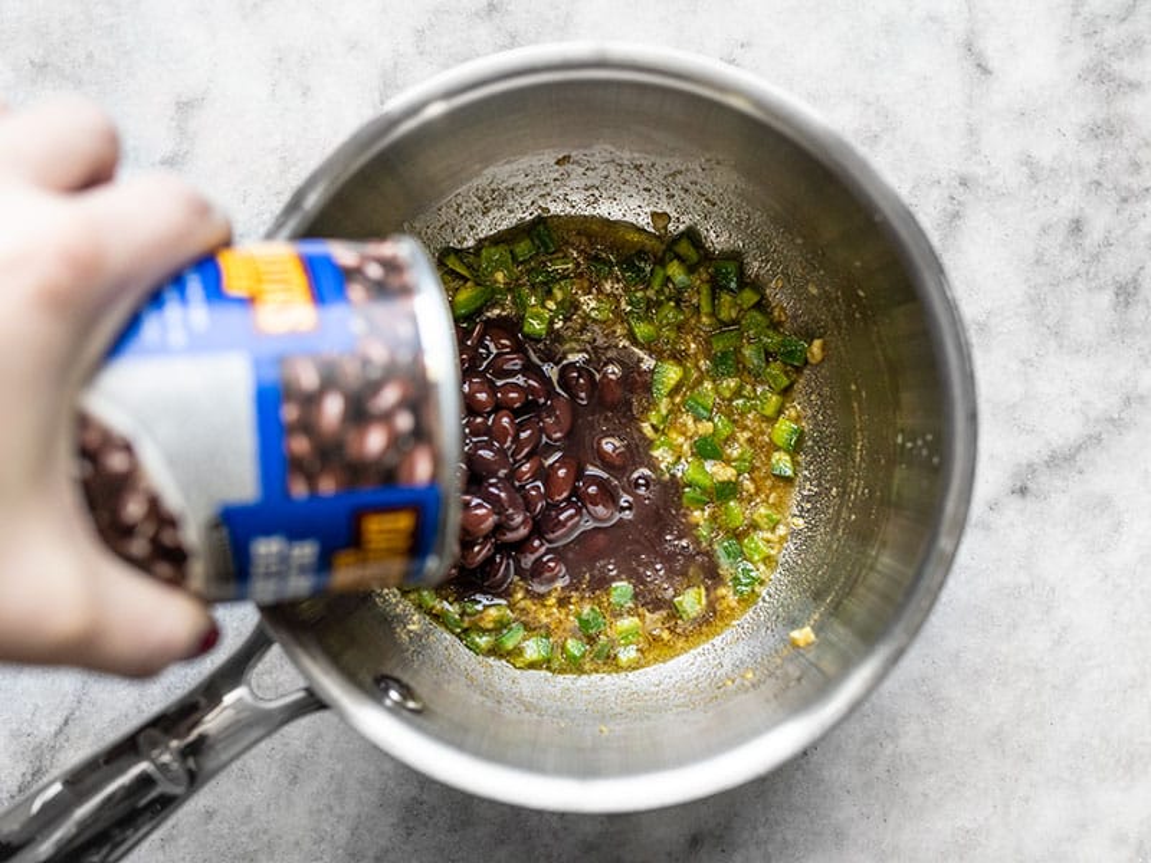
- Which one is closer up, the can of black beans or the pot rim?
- The can of black beans.
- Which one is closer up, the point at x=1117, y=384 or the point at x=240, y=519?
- The point at x=240, y=519.
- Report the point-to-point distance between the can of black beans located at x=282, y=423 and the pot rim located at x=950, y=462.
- 6.6 inches.
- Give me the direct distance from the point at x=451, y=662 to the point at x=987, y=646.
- 6.2 inches.
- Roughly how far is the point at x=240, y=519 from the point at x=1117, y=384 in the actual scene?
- 11.1 inches.
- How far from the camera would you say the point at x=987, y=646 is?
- 20.2 inches.
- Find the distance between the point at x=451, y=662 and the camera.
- 19.5 inches.
